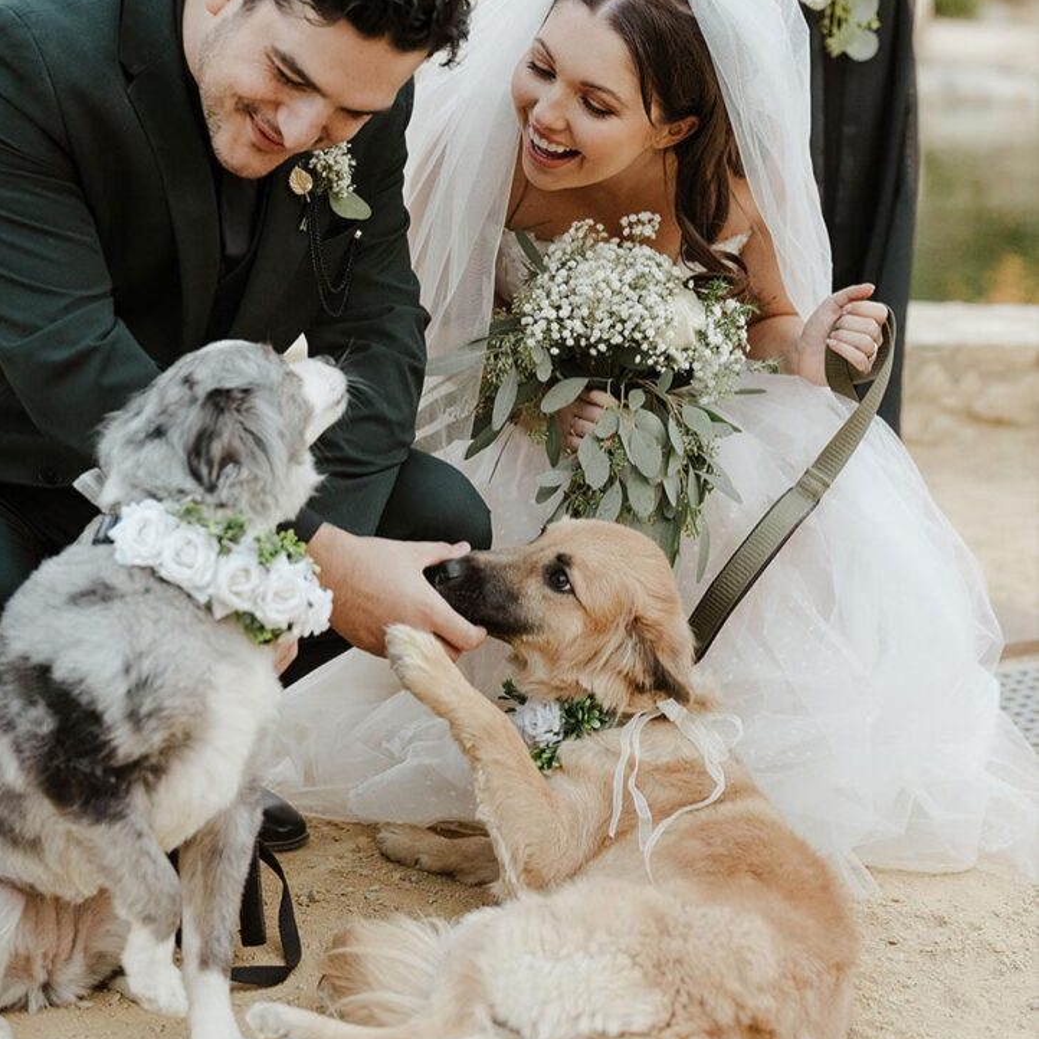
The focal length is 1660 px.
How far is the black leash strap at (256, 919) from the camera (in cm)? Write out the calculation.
Opposite edges: (267, 848), (248, 990)
True span ≈ 29.0 cm
Span in pixels = √((267 - 248)² + (990 - 848)²) = 143 px
Depth = focal length × true span / span in pixels = 1660 × 29.0 / 143 = 336.6 cm
